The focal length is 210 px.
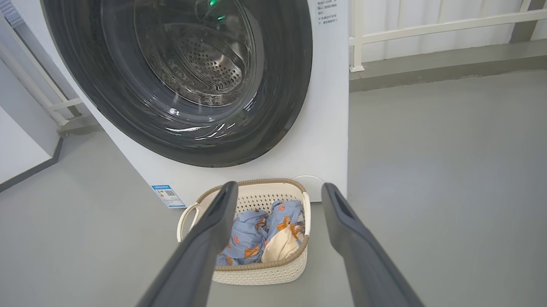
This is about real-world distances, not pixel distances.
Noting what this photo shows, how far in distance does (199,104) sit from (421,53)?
4.189ft

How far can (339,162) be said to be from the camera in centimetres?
48.9

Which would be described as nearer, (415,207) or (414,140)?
(415,207)

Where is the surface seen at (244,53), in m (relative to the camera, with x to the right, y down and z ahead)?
(-0.053, -0.187, 0.397)

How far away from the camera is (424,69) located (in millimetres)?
1010

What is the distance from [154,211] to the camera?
2.374 ft

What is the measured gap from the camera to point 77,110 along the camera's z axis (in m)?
1.49

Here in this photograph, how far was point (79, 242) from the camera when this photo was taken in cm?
67.7

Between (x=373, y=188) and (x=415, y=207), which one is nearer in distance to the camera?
(x=415, y=207)

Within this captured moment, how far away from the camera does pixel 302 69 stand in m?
0.33

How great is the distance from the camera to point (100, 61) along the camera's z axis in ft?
1.31

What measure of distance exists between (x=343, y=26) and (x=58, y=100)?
6.345 ft

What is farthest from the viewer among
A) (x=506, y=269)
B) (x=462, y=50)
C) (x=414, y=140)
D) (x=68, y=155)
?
(x=68, y=155)

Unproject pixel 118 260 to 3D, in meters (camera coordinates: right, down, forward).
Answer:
(-0.438, 0.304, 0.592)

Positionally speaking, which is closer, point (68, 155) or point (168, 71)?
point (168, 71)

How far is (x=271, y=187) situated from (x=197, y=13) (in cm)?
40.0

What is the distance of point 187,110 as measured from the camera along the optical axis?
487 millimetres

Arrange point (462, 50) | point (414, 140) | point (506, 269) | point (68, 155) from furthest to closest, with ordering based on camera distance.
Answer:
point (68, 155), point (462, 50), point (414, 140), point (506, 269)

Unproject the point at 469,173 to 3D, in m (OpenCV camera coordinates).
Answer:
(0.535, 0.056, 0.570)

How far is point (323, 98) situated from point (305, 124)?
6.5 centimetres

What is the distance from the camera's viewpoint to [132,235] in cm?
65.5

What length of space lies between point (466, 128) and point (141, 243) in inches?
43.87

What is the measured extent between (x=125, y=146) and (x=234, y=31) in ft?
1.33
